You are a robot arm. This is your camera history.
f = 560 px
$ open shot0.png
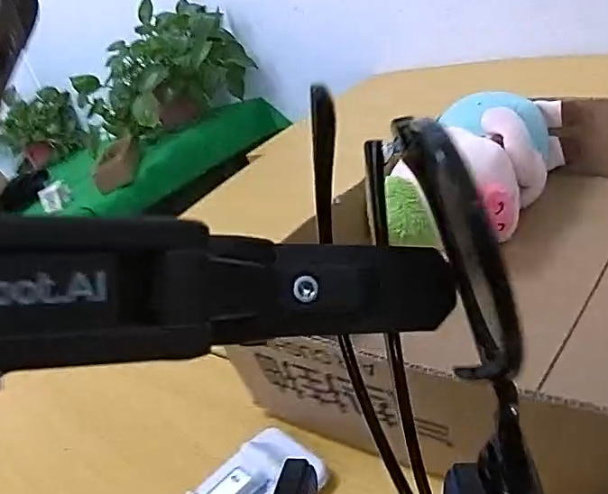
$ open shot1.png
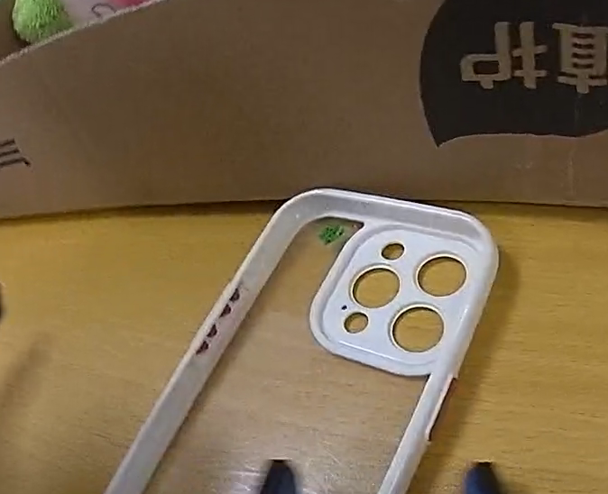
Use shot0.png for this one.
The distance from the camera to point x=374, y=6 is 107.0 cm.
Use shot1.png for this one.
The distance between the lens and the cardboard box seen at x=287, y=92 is 16.1 cm.
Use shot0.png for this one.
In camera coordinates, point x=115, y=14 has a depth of 161.6 cm.
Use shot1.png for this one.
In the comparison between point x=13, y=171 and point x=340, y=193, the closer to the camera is point x=340, y=193.
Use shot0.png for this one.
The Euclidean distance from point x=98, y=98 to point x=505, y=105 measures 124.3 cm.
